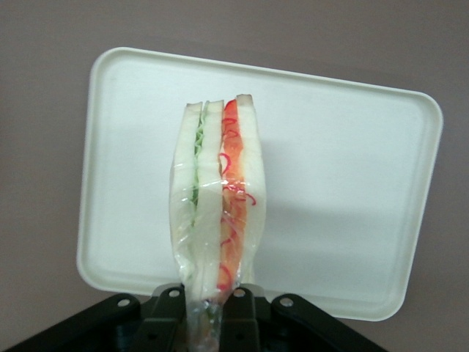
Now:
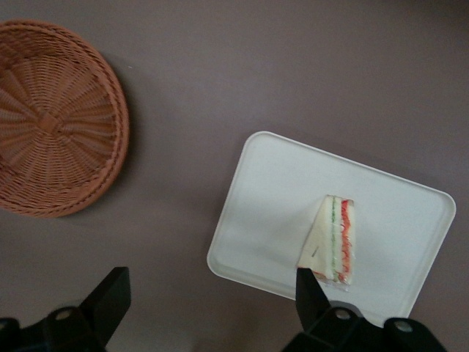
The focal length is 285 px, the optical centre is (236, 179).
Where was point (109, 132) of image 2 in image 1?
out of view
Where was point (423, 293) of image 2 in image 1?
[420, 255]
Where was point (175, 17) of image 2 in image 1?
out of view
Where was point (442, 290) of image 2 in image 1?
[447, 245]
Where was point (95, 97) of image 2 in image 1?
out of view
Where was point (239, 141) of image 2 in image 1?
[88, 72]
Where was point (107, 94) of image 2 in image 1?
out of view
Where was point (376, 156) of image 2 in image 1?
[303, 56]
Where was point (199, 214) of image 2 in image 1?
[54, 199]
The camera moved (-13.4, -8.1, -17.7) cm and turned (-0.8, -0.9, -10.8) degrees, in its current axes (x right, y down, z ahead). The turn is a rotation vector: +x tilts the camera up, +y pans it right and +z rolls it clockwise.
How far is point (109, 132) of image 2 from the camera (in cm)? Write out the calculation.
In image 1: out of view, so can't triangulate
Estimated depth ≈ 46.2 cm
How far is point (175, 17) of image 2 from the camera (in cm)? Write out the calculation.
In image 1: out of view, so can't triangulate
Estimated depth ≈ 45.3 cm
